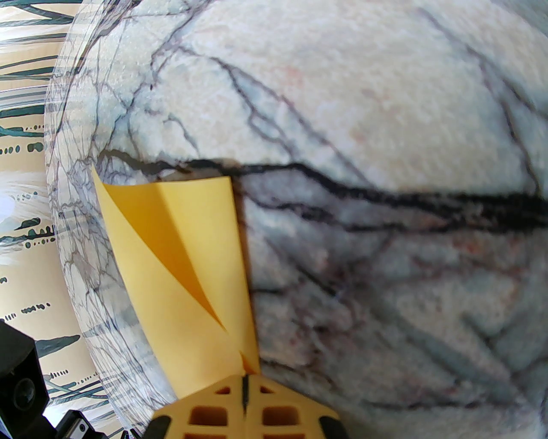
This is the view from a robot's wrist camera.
Is the spot at (139, 331) nearer the camera than the spot at (150, 165), or is it the reverse?
=> spot at (150, 165)
The spot at (40, 134) and the spot at (317, 299): distance? Report lengths in centimetres. Leave out the unit.
=> 68.2
How far apart, point to point, are the spot at (139, 331) and the spot at (150, 165)? Report lengths in centimetres. Leave out the unit.
=> 11.8
